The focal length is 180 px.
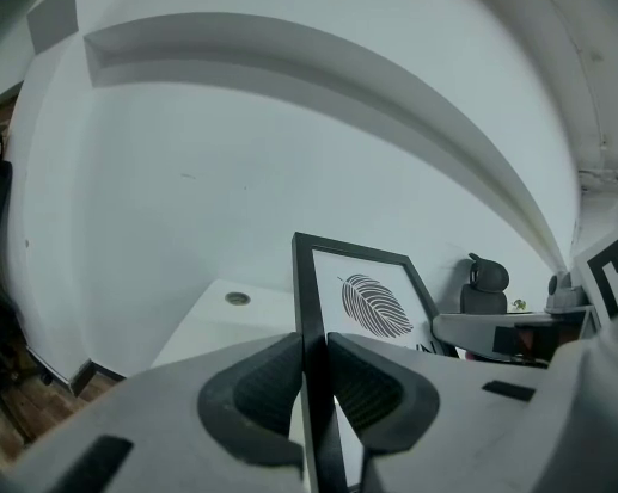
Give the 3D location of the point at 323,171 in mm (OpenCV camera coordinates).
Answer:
(43, -230, 524)

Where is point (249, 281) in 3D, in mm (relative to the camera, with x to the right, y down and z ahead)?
(-190, 110, 554)

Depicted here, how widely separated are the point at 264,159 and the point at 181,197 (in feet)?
0.896

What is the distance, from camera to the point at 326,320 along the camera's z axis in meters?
0.125

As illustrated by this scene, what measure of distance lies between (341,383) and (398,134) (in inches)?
28.40

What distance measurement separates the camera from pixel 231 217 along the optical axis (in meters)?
0.504

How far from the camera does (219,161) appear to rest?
0.462m

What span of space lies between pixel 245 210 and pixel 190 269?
25.7 centimetres

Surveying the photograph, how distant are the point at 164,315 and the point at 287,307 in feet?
1.491

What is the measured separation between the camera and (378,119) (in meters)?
0.513

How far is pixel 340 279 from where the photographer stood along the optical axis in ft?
0.475

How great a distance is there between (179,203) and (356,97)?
0.652m

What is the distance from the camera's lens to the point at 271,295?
0.532 metres

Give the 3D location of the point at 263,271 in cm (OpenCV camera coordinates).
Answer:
(-14.3, 7.9, 55.7)

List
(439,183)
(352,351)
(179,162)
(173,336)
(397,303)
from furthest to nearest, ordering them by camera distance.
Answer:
(439,183)
(179,162)
(173,336)
(397,303)
(352,351)

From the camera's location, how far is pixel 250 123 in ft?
1.484

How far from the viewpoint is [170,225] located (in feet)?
1.543

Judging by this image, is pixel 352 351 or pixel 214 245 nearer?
pixel 352 351

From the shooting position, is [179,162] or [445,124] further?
[445,124]

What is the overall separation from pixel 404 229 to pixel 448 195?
0.927ft

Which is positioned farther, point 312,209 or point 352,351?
point 312,209

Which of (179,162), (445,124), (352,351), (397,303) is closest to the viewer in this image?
(352,351)

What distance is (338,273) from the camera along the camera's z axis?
0.147 m
